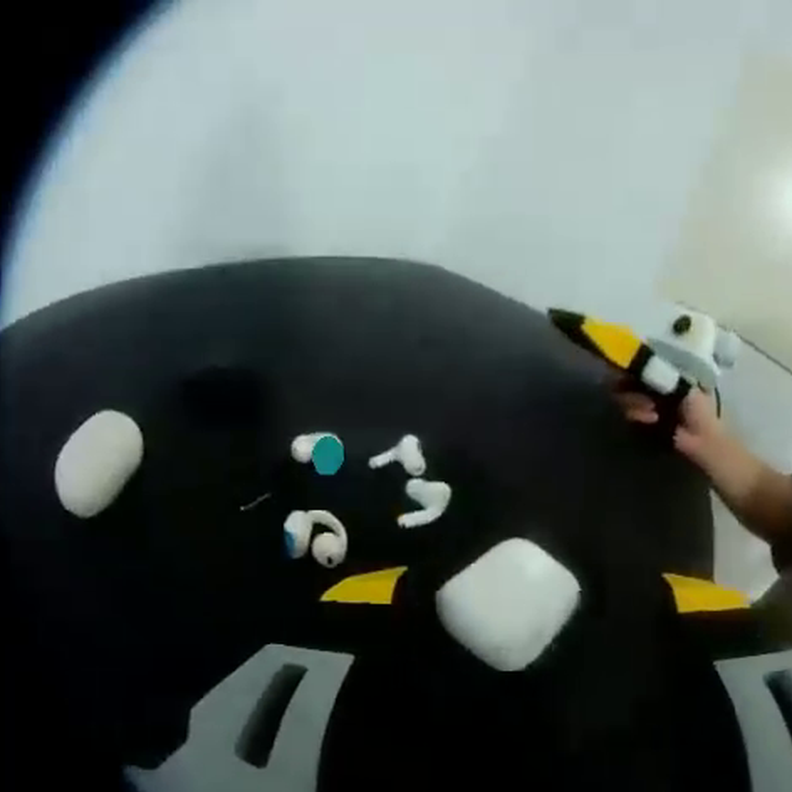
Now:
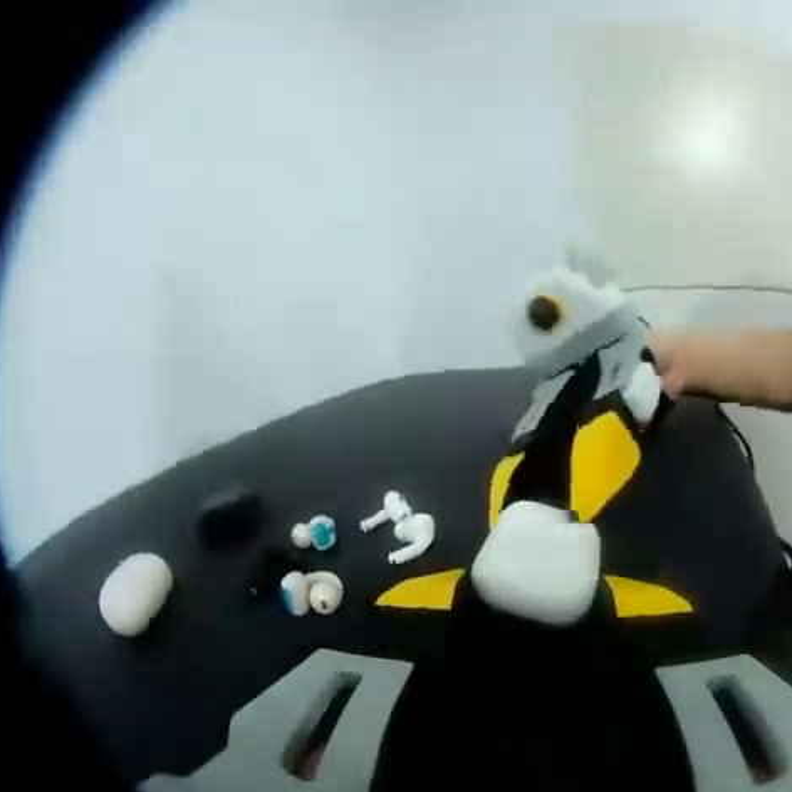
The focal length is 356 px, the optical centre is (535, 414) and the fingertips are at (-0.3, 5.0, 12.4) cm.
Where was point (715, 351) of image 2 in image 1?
[729, 448]
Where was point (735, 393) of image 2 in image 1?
[724, 489]
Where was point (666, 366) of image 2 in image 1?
[690, 426]
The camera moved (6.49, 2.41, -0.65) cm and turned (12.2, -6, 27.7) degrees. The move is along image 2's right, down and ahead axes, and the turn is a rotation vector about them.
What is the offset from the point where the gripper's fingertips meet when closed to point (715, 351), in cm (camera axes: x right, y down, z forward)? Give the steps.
In image 1: (729, 448)
Lens distortion: too large to triangulate
Depth by eye ≈ 27.2 cm
Right of the camera ≈ 15.4 cm
Down from the camera ≈ -5.4 cm
Offset = (right, down, depth) − fingertips = (15.4, -5.4, 27.2) − (-0.3, 5.0, 12.4) = (15.7, -10.4, 14.8) cm
Between the fingers? no
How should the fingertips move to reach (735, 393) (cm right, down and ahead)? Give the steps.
In image 1: (724, 489)
Lens distortion: too large to triangulate
Depth by eye ≈ 27.7 cm
Right of the camera ≈ 17.6 cm
Down from the camera ≈ -1.8 cm
Offset = (right, down, depth) − fingertips = (17.6, -1.8, 27.7) − (-0.3, 5.0, 12.4) = (17.9, -6.8, 15.3) cm
Between the fingers? no
